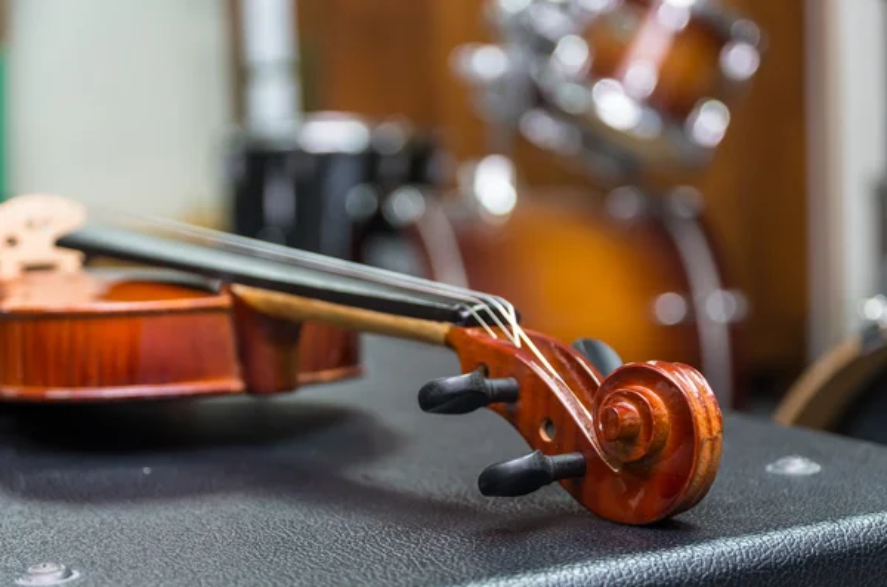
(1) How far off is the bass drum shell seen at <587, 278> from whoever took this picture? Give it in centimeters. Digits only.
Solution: 237.1
